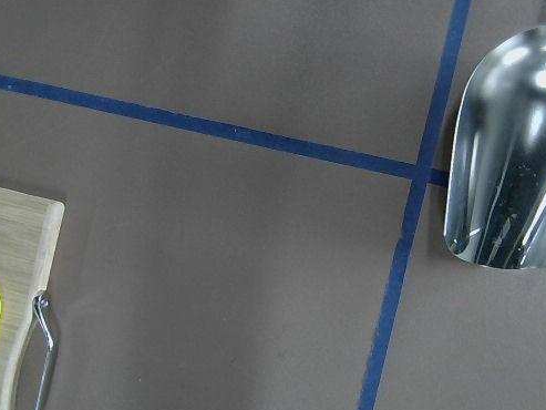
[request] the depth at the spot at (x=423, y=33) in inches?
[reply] 13.1 in
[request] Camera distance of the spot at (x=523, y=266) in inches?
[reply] 12.5 in
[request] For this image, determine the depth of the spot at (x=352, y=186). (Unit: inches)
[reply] 13.2 in
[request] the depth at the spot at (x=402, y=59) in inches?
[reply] 13.2 in
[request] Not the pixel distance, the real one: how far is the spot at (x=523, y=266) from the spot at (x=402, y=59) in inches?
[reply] 5.9 in
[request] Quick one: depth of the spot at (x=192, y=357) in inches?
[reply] 13.5 in
